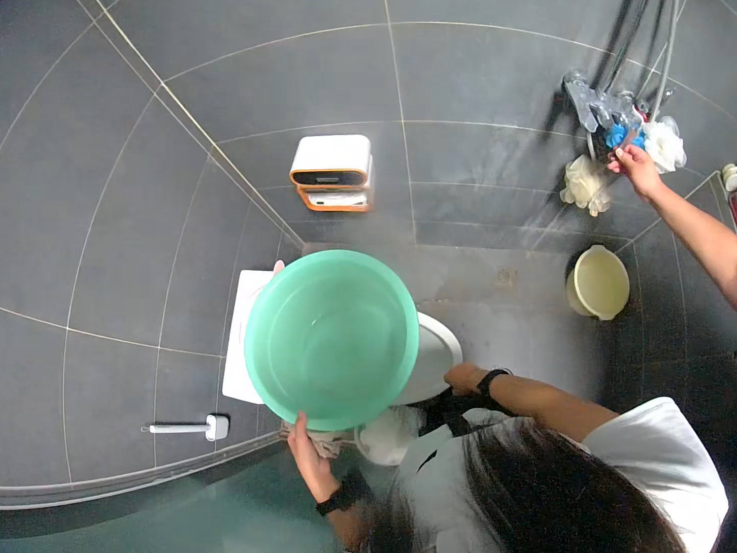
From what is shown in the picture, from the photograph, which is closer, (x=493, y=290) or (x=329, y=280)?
(x=329, y=280)

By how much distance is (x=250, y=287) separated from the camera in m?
0.897

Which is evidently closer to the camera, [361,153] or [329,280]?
[329,280]

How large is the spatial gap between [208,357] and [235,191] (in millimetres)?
581

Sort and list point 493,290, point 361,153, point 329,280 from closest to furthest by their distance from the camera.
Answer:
1. point 329,280
2. point 361,153
3. point 493,290

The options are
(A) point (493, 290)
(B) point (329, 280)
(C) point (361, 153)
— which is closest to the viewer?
(B) point (329, 280)

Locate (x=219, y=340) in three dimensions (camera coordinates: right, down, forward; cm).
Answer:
(-51.1, 21.8, 97.0)

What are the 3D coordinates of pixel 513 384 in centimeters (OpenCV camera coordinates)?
(23.3, 17.5, 44.4)

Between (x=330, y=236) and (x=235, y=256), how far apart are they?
0.561 meters

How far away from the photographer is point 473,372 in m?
0.572

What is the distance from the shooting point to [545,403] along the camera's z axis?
13.61 inches

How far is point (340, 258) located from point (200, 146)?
0.655 meters

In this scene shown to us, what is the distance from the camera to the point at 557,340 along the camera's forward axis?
4.310 feet

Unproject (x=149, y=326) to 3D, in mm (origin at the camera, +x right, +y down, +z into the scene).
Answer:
(-583, 129, 672)

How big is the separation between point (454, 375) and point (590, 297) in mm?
1031

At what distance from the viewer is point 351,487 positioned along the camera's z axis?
1.401 ft

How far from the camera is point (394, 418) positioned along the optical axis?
1115 millimetres

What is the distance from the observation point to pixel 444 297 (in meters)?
1.509

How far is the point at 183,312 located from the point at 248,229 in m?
0.458

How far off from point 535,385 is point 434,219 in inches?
37.97

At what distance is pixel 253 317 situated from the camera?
59.7 centimetres

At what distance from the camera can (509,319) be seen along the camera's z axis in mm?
1422
